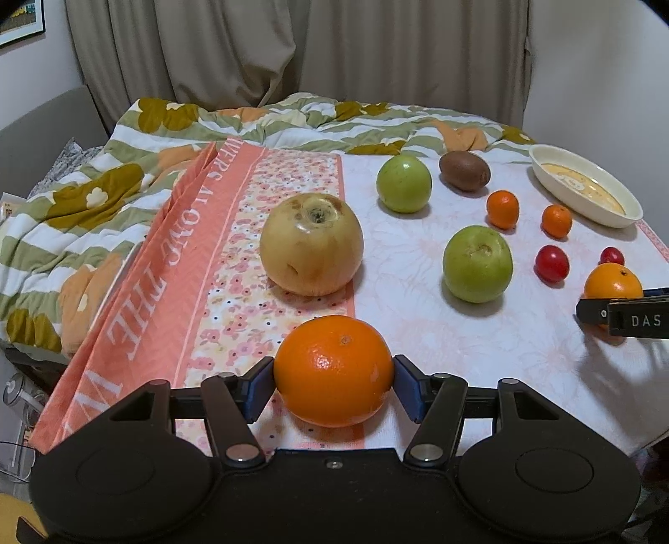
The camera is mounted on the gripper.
Could you work out the distance between point (530, 130) and point (527, 235) (m)?
=> Around 1.329 metres.
Could you work out the distance between point (140, 209) and point (546, 225) (m)?
=> Around 0.809 metres.
Could you work out the distance between point (389, 58) and point (231, 270) (m)?
=> Around 1.403 metres.
